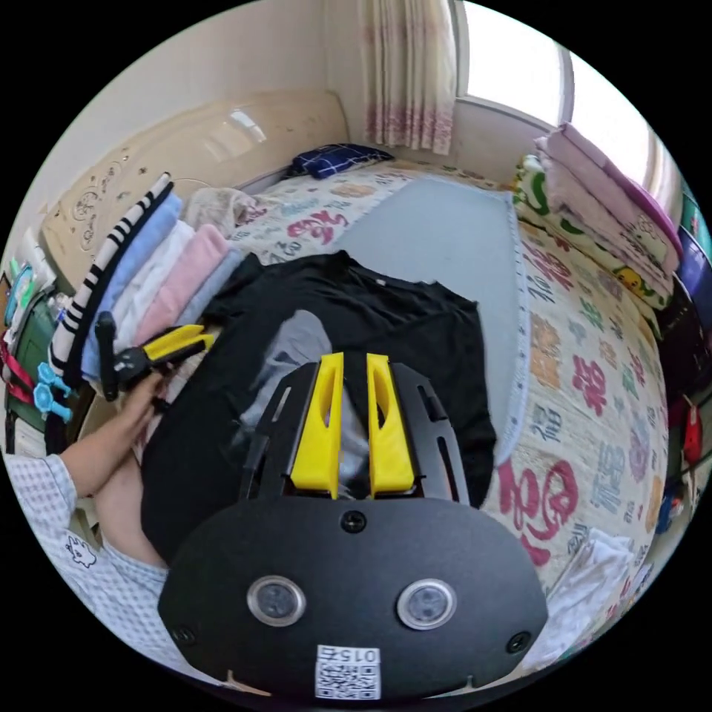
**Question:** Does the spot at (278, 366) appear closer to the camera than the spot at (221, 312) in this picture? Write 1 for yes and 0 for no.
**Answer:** 1

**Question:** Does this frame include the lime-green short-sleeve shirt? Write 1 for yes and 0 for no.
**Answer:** 0

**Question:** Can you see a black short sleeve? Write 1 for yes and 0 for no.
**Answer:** 1

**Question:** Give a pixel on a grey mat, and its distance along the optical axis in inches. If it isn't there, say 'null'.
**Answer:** (437, 229), 28.3 inches

